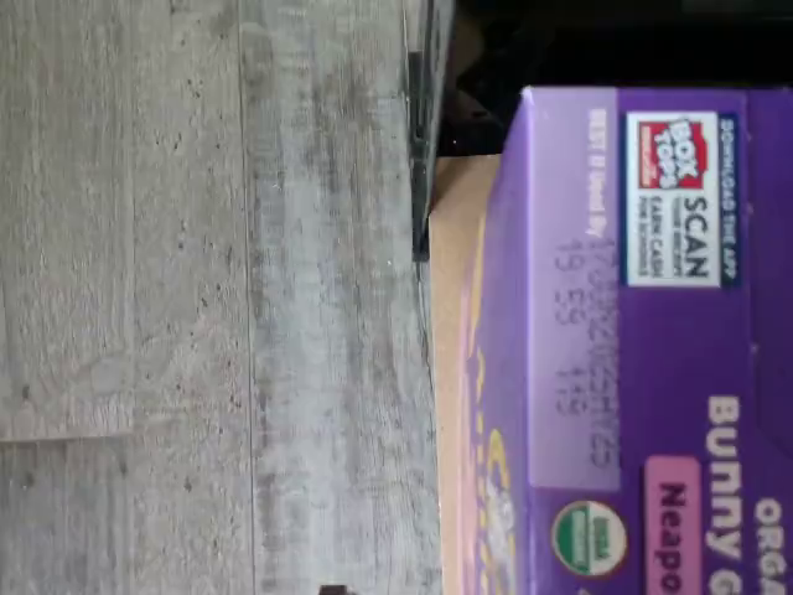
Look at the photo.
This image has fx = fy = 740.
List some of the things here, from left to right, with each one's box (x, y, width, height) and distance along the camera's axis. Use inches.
1. brown cardboard box: [430, 156, 69, 439], 12.3 in
2. purple snack box: [460, 88, 333, 507], 4.0 in

